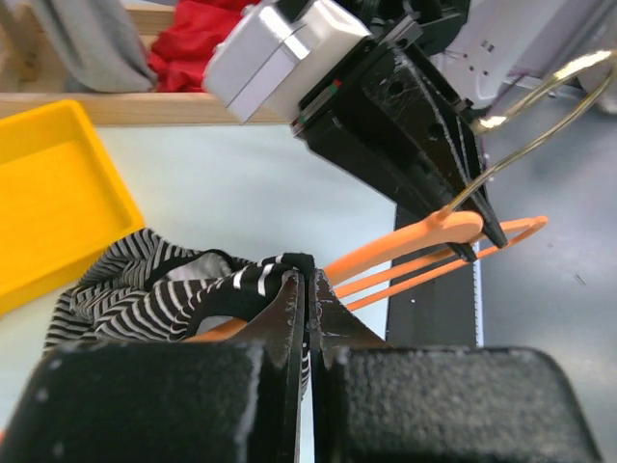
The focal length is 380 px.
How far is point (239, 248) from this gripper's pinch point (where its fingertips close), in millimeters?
375

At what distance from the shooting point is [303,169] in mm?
593

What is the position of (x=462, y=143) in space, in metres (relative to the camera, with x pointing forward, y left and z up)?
(0.217, -0.087, 0.053)

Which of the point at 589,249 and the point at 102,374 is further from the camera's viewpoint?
the point at 589,249

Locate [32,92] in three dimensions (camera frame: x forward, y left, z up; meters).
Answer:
(0.584, 0.438, 0.223)

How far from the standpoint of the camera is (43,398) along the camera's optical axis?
1.26 inches

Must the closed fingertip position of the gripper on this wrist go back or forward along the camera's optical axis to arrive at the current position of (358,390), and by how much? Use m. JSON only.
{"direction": "back", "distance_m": 0.117}

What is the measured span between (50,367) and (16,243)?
56.8cm

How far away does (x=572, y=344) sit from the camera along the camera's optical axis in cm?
50.4

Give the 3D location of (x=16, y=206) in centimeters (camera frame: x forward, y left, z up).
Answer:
(50.1, 39.7, 3.7)

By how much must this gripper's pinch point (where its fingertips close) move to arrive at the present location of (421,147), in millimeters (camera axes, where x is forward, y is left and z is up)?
(50, -60, 64)

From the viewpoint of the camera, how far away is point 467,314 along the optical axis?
50.6cm

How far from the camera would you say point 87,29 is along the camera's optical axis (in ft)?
1.561

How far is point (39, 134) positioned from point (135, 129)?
127 millimetres

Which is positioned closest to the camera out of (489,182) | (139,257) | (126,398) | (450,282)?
(126,398)

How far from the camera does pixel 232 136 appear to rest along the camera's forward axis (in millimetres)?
607

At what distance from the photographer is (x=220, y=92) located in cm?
15.9

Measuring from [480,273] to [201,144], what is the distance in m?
0.464

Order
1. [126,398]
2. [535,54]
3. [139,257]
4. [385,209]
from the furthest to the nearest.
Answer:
[535,54]
[385,209]
[139,257]
[126,398]

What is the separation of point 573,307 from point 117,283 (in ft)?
1.997

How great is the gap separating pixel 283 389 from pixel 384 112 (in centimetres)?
16.8

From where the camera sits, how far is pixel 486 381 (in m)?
0.033

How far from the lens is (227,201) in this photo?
21.51 inches

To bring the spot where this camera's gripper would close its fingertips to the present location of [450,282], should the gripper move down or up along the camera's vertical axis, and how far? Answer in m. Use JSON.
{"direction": "down", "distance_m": 0.049}

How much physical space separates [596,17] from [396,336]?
2.202ft

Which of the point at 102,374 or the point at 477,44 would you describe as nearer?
the point at 102,374

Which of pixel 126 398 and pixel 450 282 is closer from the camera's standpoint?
pixel 126 398
